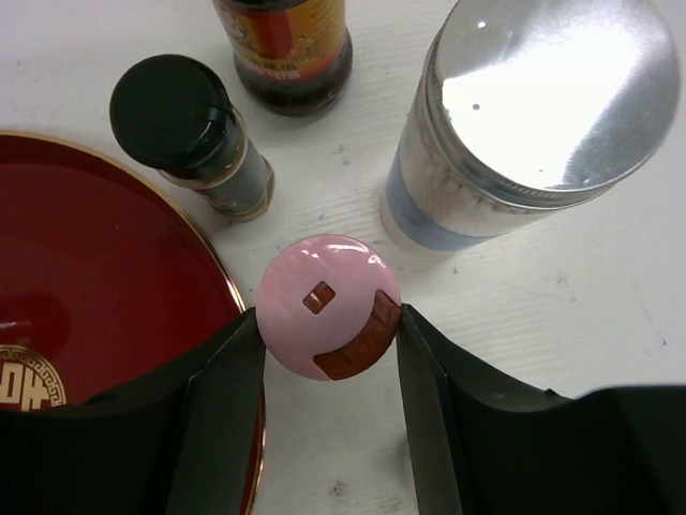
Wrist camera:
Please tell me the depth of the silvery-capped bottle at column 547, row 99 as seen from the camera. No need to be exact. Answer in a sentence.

The silvery-capped bottle at column 547, row 99 lies at roughly 9 centimeters from the camera.

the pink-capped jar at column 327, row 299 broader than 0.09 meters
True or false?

false

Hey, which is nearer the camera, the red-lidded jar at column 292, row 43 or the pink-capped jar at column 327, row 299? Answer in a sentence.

The red-lidded jar at column 292, row 43 and the pink-capped jar at column 327, row 299 differ in depth, and the closer of them is the pink-capped jar.

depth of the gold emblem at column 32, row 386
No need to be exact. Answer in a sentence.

The estimated depth of the gold emblem at column 32, row 386 from the camera is 23 centimeters.

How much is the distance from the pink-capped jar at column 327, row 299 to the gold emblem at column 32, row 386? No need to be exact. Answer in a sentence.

The 3D distance between the pink-capped jar at column 327, row 299 and the gold emblem at column 32, row 386 comes to 21 centimeters.

